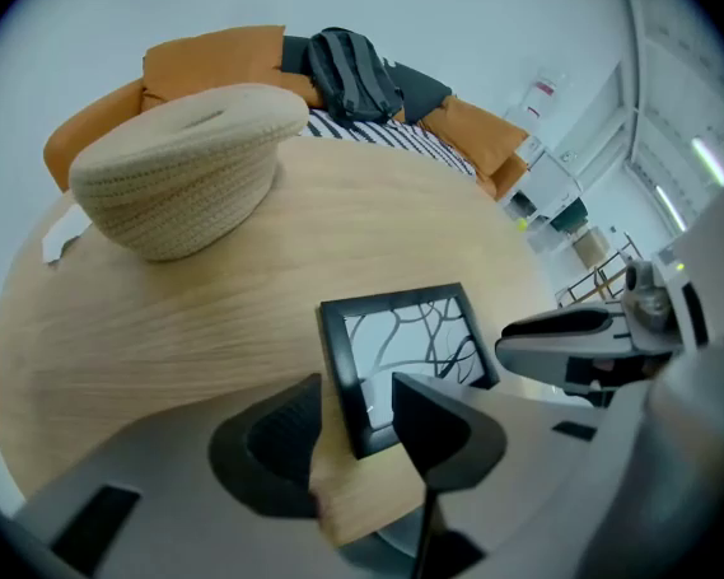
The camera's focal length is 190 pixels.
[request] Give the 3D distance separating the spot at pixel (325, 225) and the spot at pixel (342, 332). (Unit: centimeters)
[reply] In the real scene, the spot at pixel (325, 225) and the spot at pixel (342, 332) are separated by 11.3 centimeters, point to point.
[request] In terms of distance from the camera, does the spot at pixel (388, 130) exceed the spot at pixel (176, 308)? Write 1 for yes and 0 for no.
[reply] 1
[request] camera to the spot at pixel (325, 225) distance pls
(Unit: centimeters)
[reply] Looking through the camera, the spot at pixel (325, 225) is about 19.0 centimeters away.
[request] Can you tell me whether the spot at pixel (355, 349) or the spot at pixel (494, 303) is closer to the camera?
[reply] Weighing the spot at pixel (355, 349) against the spot at pixel (494, 303) for camera distance, the nearer is the spot at pixel (355, 349).
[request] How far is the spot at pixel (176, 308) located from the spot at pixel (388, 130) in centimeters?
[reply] The distance of the spot at pixel (176, 308) from the spot at pixel (388, 130) is about 83.9 centimeters.
